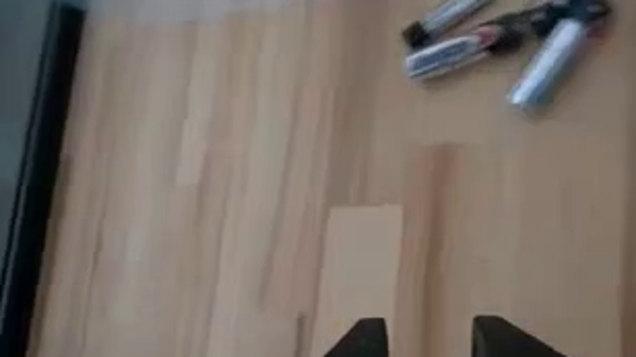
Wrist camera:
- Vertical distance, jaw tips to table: 143 millimetres
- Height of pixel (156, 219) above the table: 0 millimetres
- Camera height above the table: 239 millimetres
